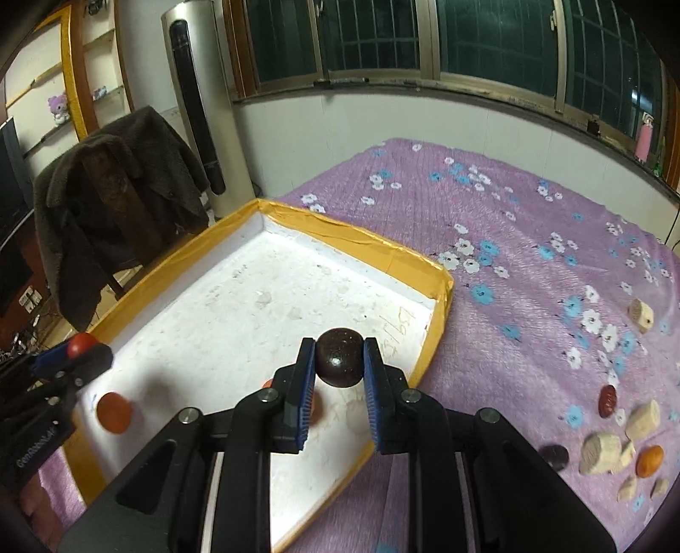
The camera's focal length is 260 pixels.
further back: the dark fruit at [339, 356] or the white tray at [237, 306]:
the white tray
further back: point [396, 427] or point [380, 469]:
point [380, 469]
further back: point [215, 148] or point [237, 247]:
point [215, 148]
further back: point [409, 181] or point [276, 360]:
point [409, 181]
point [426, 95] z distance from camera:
87.6 centimeters
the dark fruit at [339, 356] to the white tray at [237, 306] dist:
14.2 centimeters
